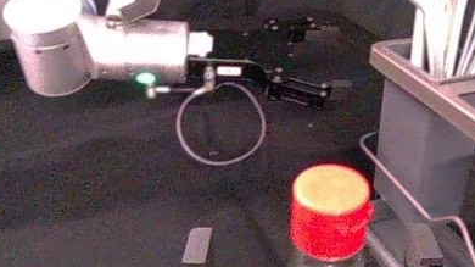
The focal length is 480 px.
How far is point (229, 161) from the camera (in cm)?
48.2
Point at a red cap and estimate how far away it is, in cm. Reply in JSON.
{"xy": [330, 194], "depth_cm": 18.0}
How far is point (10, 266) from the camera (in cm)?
35.8
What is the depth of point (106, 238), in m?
0.386
